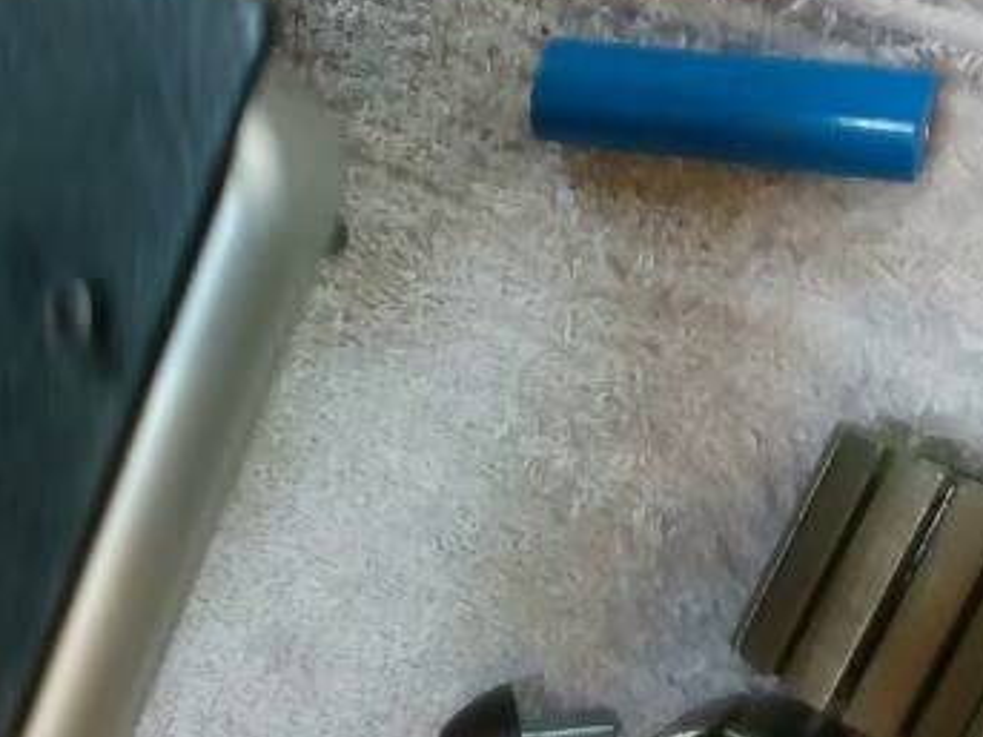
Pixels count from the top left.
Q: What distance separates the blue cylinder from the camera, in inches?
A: 11.5
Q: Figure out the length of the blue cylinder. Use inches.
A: 2.6
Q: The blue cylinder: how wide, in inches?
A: 0.7
